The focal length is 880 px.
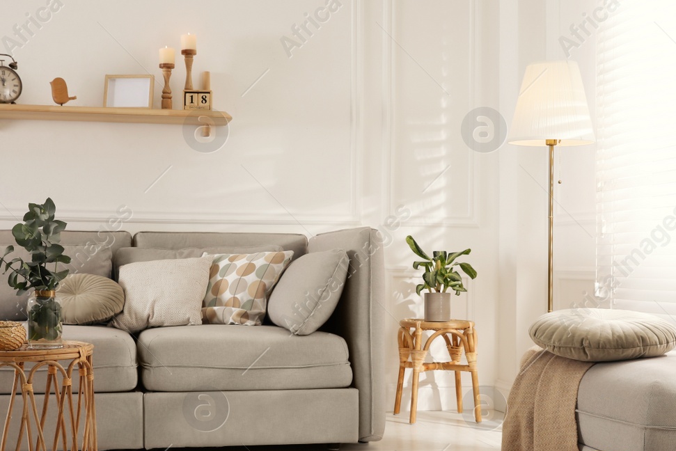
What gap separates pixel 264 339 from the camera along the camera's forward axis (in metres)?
3.30

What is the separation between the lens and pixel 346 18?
442cm

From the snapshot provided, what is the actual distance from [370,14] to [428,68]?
1.29 ft

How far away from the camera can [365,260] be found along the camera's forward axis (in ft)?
11.1

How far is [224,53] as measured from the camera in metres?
4.29

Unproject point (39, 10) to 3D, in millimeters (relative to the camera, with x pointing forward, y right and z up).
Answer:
(4117, -1369, 983)

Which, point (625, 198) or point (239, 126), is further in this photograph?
point (239, 126)

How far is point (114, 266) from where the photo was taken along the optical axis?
3856 mm

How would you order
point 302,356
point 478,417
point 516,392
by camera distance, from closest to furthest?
point 516,392
point 302,356
point 478,417

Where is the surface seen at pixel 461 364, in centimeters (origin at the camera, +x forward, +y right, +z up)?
(422, 59, -67)

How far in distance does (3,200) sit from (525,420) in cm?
268

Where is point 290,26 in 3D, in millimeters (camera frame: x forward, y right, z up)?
(4365, -230, 971)

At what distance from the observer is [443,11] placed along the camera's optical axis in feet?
14.8

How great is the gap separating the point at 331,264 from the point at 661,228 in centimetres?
128

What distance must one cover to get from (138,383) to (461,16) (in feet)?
8.17

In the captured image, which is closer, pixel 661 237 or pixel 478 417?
pixel 661 237

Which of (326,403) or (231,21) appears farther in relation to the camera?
(231,21)

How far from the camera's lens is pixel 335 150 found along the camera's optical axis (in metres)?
4.38

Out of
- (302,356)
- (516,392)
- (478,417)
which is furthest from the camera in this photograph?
(478,417)

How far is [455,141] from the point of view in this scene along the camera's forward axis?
4499mm

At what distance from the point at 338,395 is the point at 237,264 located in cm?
74

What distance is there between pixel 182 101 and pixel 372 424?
183 cm

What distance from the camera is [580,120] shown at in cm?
350
